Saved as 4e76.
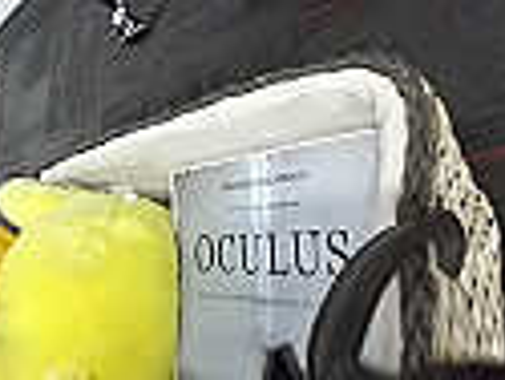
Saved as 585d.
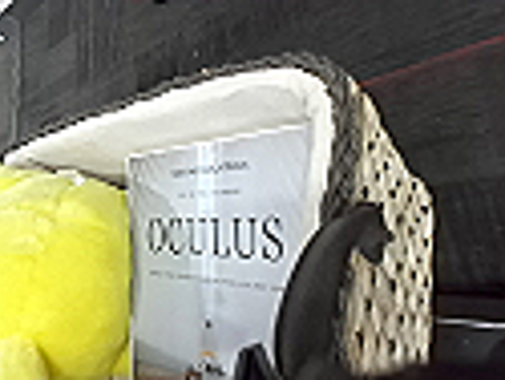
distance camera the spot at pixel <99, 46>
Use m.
1.332 m
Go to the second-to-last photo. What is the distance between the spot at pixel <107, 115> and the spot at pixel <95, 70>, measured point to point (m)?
0.198 m
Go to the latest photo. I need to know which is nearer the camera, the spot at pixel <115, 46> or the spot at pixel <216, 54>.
the spot at pixel <216, 54>
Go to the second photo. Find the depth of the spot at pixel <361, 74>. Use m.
0.820 m
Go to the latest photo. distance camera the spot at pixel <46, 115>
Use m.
1.463 m
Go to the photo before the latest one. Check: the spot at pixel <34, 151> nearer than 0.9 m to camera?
no
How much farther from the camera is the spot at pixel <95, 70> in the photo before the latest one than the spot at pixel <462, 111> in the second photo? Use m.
0.363 m
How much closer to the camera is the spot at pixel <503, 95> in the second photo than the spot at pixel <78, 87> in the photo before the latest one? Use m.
0.431 m
